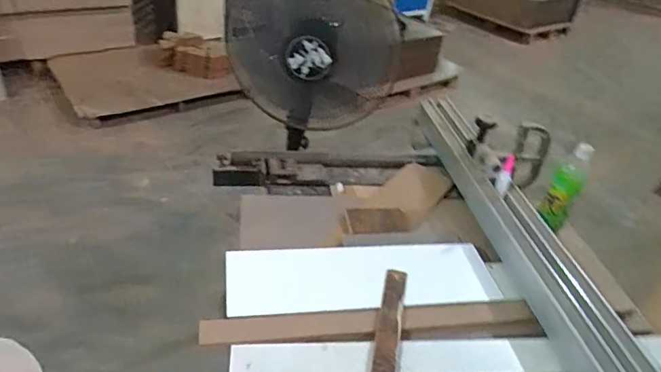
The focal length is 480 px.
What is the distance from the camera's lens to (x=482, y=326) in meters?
0.819

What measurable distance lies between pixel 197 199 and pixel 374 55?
1.035 meters

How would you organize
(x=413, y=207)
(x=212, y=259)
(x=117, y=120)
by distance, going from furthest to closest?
(x=117, y=120)
(x=212, y=259)
(x=413, y=207)

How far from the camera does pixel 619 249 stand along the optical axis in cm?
226.2

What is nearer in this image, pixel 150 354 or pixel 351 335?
pixel 351 335

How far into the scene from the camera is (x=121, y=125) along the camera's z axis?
2.665 m

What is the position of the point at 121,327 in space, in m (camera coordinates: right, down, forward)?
(-0.732, 0.495, 1.679)

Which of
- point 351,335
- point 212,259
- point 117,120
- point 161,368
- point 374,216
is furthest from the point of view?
point 117,120

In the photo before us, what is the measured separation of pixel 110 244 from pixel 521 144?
1.727 metres

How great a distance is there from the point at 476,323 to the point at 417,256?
159mm

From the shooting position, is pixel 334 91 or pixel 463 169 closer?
pixel 463 169

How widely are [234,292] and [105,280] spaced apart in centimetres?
143.8

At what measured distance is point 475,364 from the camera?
0.758 metres

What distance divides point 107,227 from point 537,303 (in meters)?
1.810

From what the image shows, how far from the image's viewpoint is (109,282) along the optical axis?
6.547ft

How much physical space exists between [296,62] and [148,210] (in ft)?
4.330

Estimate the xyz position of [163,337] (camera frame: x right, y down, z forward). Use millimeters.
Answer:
(-567, 512, 1627)

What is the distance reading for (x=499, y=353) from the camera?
30.67 inches

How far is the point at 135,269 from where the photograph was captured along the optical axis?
2.025 meters

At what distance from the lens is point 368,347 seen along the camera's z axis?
0.758 m

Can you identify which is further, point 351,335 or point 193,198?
point 193,198

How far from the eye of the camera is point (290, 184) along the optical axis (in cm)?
110.9

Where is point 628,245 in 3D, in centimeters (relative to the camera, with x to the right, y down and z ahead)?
(142.6, 28.4, 229.6)
